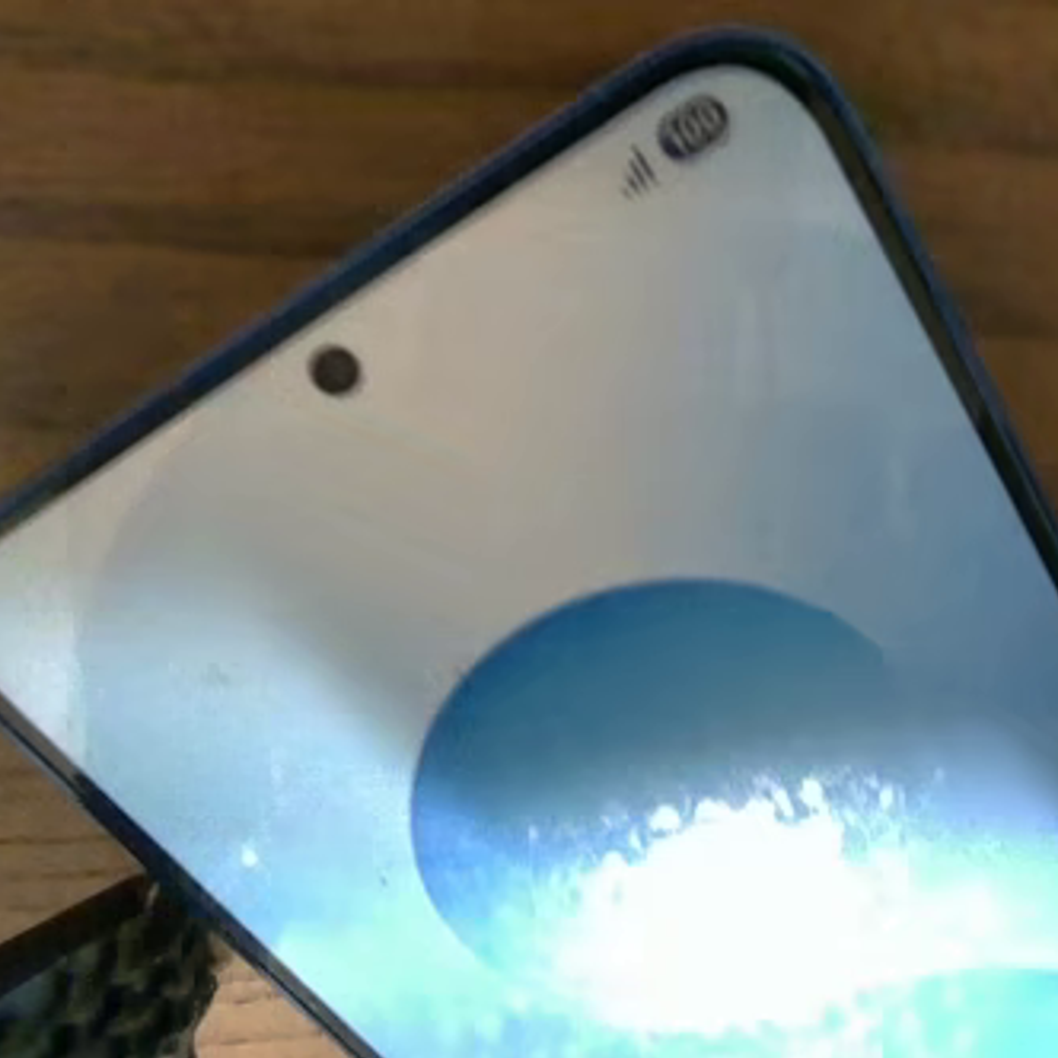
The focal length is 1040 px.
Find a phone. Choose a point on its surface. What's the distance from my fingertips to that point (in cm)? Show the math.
Where the fingertips would meet: pixel (676, 941), depth ≈ 9.5 cm
Phone: pixel (540, 635), depth ≈ 7.9 cm
Forward = object depth − fingertip depth = 7.9 − 9.5 = -1.6 cm
Right of the fingertips ≈ -1.0 cm
Down from the fingertips ≈ -2.9 cm
Straight-line distance = √(forward² + right² + down²) = √((-1.6)² + (-1.0)² + (-2.9)²) = 3.5 cm
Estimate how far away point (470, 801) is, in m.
0.085
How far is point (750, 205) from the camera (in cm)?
6.9
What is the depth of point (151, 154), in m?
0.073
